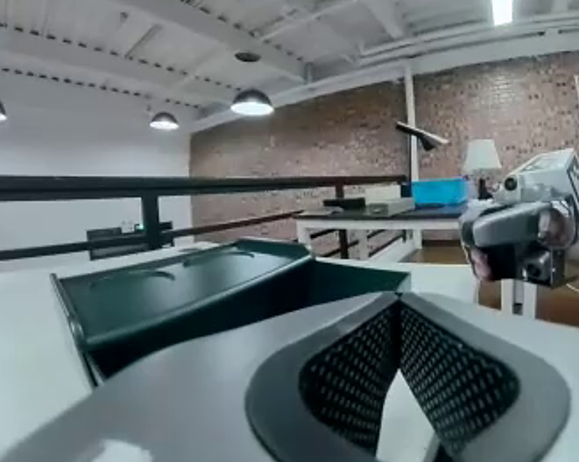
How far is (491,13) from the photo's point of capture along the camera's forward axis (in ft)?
6.228

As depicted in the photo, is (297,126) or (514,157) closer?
(514,157)

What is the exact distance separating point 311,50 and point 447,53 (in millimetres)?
2101

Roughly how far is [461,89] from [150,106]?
5621 millimetres

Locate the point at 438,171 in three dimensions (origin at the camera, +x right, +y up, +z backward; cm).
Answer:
(202.8, 77.7, -320.6)

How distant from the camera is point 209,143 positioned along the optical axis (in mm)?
5568

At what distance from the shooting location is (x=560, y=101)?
2.016 m

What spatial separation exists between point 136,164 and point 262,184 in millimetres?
4613

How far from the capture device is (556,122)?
2.117 metres

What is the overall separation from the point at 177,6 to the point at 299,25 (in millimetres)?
1492

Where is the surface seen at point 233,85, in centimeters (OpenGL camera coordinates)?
(-120.1, 268.0, -477.6)

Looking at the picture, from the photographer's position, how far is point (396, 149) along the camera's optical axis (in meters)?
3.449

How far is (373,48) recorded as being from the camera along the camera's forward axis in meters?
3.106

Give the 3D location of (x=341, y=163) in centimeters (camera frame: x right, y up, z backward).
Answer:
(76.6, 103.4, -395.6)

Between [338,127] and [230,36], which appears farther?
[338,127]

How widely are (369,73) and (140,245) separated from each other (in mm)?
3826

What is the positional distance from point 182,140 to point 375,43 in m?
4.333

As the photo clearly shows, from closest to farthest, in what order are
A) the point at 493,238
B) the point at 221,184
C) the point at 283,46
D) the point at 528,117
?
the point at 493,238, the point at 221,184, the point at 528,117, the point at 283,46

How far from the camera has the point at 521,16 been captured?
1.758m

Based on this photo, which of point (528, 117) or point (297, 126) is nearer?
point (528, 117)

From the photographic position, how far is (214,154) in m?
5.526

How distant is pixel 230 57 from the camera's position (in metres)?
3.611

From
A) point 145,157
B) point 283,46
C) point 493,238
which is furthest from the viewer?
point 145,157
